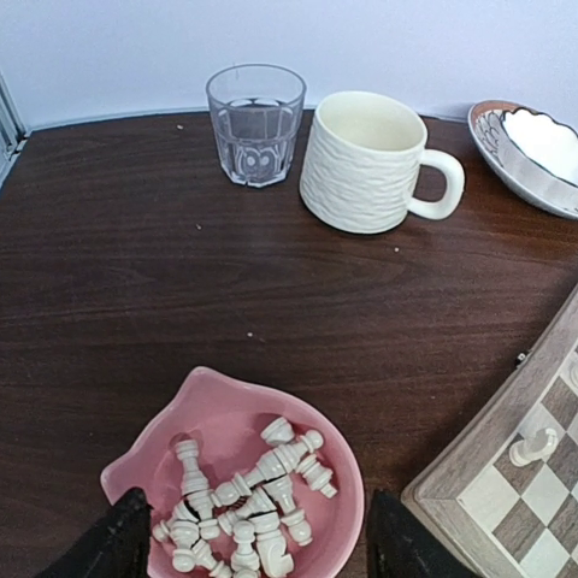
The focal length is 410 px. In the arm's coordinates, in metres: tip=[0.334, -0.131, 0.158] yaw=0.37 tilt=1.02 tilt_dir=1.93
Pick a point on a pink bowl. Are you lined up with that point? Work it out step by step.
Pink bowl: pixel (224, 412)
Going straight down, the gripper lands at: (257, 527)
Offset right in the image ≈ -0.019 m
Offset up in the image ≈ 0.069 m
Image right, in the arm's axes = (cos(yaw), sin(yaw)) = (cos(0.37), sin(0.37)) = (0.932, 0.362)
Image up, in the arm's axes = (-sin(yaw), cos(yaw)) = (-0.362, 0.932)
Move = offset right * image right + offset up * image up = -0.019 * (0.932, 0.362) + 0.069 * (-0.362, 0.932) = (-0.043, 0.057) m
Target = tip + move = (0.334, -0.131) + (-0.043, 0.057) = (0.291, -0.074) m
Distance to move = sqrt((-0.043)^2 + 0.057^2) = 0.071 m
Lined up (within 0.02 m)? 0.071 >= 0.02, so no
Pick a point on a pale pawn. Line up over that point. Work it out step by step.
Pale pawn: pixel (318, 476)
Going straight down, the gripper lands at: (257, 527)
Offset right in the image ≈ 0.035 m
Offset up in the image ≈ 0.028 m
Image right, in the arm's axes = (cos(yaw), sin(yaw)) = (cos(0.37), sin(0.37)) = (0.932, 0.362)
Image up, in the arm's axes = (-sin(yaw), cos(yaw)) = (-0.362, 0.932)
Move = offset right * image right + offset up * image up = 0.035 * (0.932, 0.362) + 0.028 * (-0.362, 0.932) = (0.022, 0.039) m
Target = tip + move = (0.334, -0.131) + (0.022, 0.039) = (0.356, -0.092) m
Distance to move = sqrt(0.022^2 + 0.039^2) = 0.045 m
Lined up before moving (within 0.02 m)? 0.045 >= 0.02, so no
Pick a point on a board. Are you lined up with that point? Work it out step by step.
Board: pixel (548, 518)
Going straight down, the gripper lands at: (257, 527)
Offset right in the image ≈ 0.183 m
Offset up in the image ≈ -0.017 m, ignoring height (the point only appears above the landing spot because of the viewpoint)
Image right, in the arm's axes = (cos(yaw), sin(yaw)) = (cos(0.37), sin(0.37)) = (0.932, 0.362)
Image up, in the arm's axes = (-sin(yaw), cos(yaw)) = (-0.362, 0.932)
Move = offset right * image right + offset up * image up = 0.183 * (0.932, 0.362) + (-0.017) * (-0.362, 0.932) = (0.177, 0.050) m
Target = tip + move = (0.334, -0.131) + (0.177, 0.050) = (0.511, -0.081) m
Distance to move = sqrt(0.177^2 + 0.050^2) = 0.184 m
Lined up (within 0.02 m)? 0.184 >= 0.02, so no
